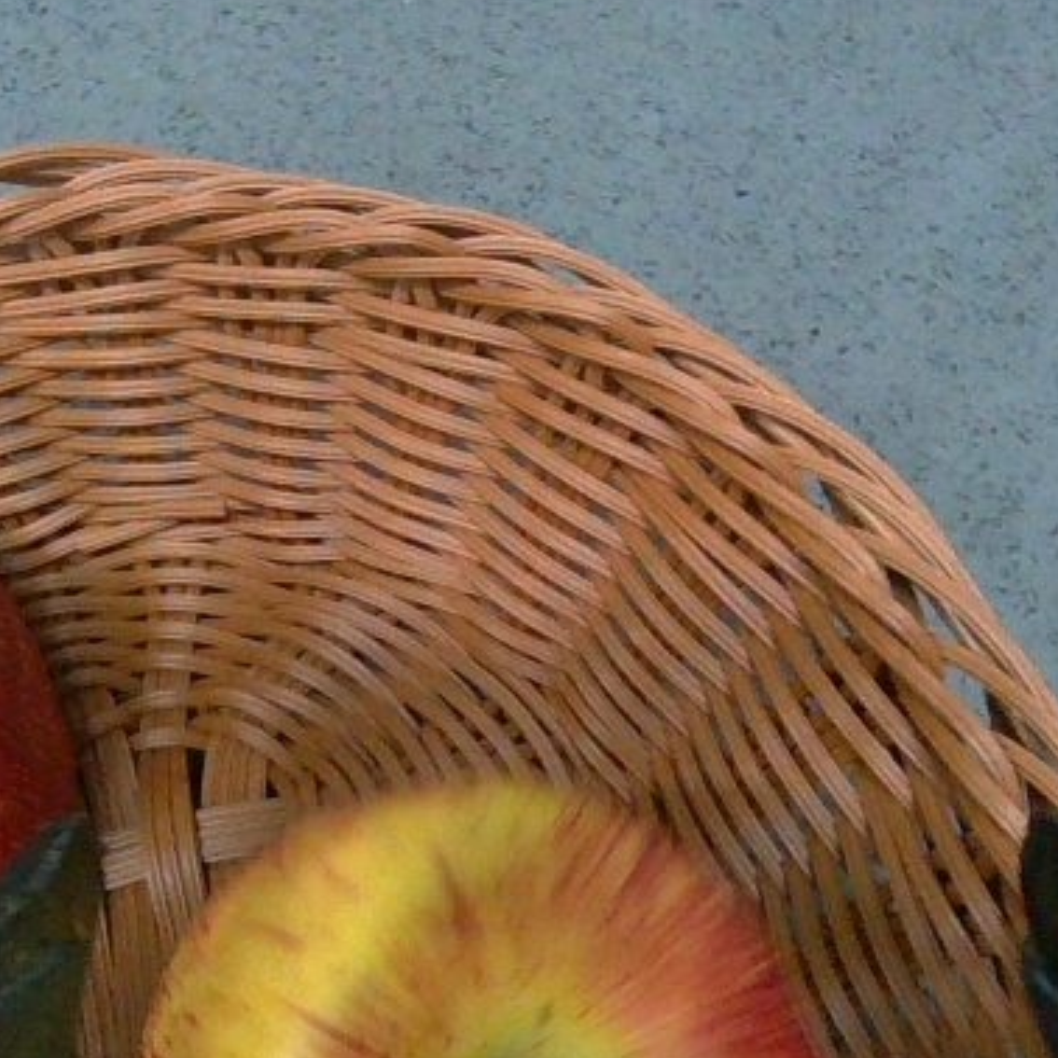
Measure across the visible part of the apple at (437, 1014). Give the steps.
Actual size ≈ 6.3 cm
Endpoints: (149, 1014), (796, 1014)
Apparent size = 796 − 149 = 647 px
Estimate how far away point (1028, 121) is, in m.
0.285
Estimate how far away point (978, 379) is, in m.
0.240
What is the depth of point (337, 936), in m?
0.102
